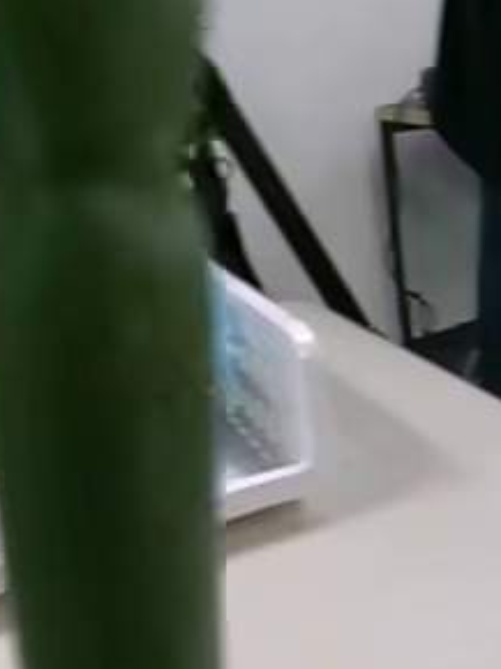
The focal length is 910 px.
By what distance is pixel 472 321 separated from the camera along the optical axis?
9.141 ft

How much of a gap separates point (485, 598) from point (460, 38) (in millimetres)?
694

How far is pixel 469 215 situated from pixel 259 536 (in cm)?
222.1

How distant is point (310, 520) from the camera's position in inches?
24.04

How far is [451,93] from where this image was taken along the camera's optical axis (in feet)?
3.507

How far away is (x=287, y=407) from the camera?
63.7 cm

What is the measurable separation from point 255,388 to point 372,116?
194.8 centimetres

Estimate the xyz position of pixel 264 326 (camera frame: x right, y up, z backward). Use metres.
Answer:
(0.009, 0.004, -0.658)

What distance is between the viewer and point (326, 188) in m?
2.533

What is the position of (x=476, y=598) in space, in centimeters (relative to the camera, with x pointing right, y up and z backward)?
(12.8, -14.9, -50.6)

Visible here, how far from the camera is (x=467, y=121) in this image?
3.447ft

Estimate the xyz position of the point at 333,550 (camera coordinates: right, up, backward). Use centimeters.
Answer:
(5.3, -13.8, -57.3)

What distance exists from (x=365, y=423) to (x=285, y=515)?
139 millimetres

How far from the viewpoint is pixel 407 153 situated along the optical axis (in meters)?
2.568

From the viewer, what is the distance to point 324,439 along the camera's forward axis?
0.610 m

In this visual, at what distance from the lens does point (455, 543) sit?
558 mm
